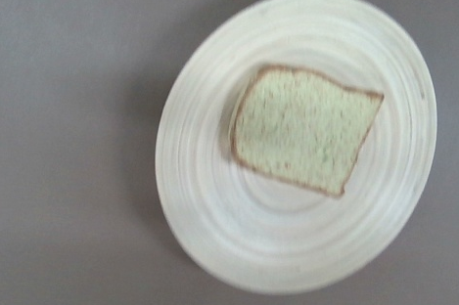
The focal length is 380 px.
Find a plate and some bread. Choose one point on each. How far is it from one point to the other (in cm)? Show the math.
Plate: pixel (270, 237), depth ~ 42.9 cm
Bread: pixel (301, 124), depth ~ 37.2 cm
Difference in the image plane ~ 11.8 cm
Depth difference = 42.9 - 37.2 = 5.7 cm
Distance = sqrt(difference in the image plane**2 + depth difference**2) = sqrt(11.8**2 + 5.7**2) = 13.1 cm
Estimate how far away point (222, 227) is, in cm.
40.3
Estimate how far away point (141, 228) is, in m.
0.397
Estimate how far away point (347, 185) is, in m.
0.433
